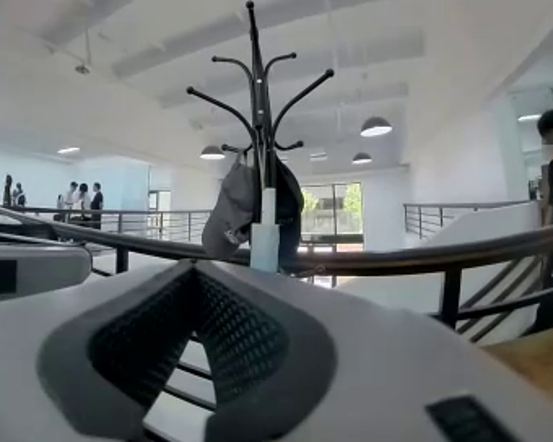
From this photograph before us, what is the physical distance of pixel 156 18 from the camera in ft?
7.670

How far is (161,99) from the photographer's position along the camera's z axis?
14.901 feet

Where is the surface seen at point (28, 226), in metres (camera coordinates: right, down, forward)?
(-1.252, 0.129, 0.893)

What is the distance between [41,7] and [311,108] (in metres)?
5.313

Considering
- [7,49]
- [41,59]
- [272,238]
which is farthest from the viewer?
[41,59]

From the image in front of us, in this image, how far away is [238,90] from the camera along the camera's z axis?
436.1 cm

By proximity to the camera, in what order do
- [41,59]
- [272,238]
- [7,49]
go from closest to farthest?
[272,238], [7,49], [41,59]

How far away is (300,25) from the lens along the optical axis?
2.910 meters

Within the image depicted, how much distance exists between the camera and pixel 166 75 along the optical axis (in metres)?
3.751

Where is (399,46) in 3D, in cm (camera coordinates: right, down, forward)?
(227.1, -267.1, 349.8)

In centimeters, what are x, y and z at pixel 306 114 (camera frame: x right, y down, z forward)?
(78.8, -237.3, 545.5)

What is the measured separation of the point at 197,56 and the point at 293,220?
4.028 meters

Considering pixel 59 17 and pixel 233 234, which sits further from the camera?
pixel 59 17

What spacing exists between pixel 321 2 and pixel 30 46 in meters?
4.463

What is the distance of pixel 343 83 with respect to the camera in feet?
14.496

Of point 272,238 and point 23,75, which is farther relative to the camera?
point 23,75

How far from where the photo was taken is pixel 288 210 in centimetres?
68.0

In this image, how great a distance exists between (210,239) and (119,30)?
3.758 metres

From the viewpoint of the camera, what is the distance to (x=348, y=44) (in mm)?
3421

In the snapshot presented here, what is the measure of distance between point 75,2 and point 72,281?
3713mm

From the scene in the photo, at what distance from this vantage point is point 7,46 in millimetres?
1531

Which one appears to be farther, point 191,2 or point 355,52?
point 355,52

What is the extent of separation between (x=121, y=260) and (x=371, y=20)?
418.1 centimetres
